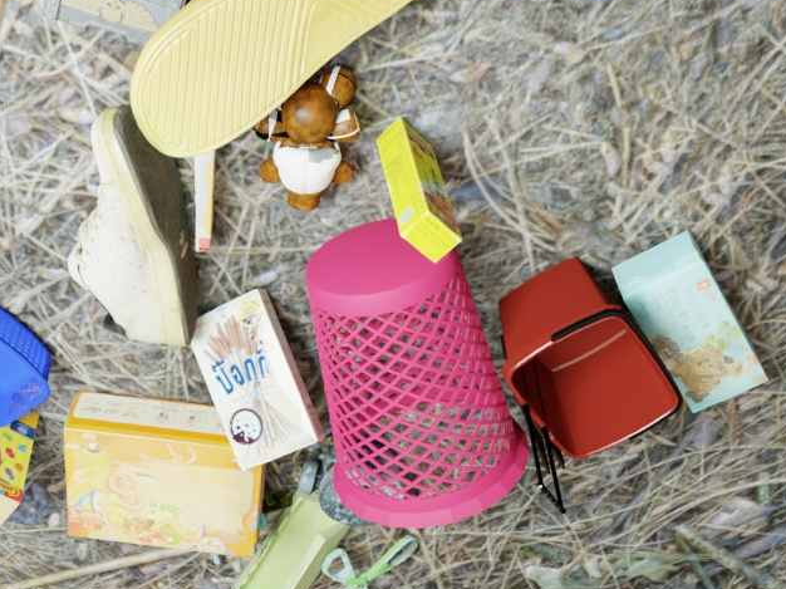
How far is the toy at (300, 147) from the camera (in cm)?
92.7
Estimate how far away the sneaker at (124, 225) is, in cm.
97.7
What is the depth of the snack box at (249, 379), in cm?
105.8
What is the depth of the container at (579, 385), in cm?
100.0
